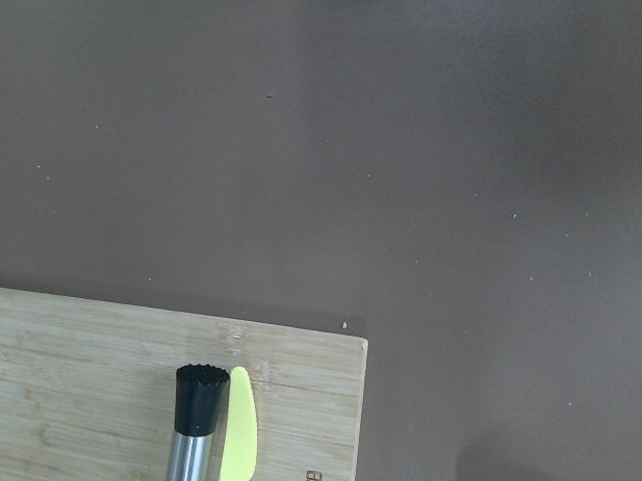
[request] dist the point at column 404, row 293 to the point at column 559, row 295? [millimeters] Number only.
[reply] 92
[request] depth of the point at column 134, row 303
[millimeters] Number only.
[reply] 343
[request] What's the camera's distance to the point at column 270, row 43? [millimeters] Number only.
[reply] 323
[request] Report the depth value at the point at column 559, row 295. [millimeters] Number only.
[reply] 290
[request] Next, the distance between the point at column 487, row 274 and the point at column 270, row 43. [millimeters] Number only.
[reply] 208
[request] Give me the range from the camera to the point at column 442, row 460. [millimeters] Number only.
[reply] 303
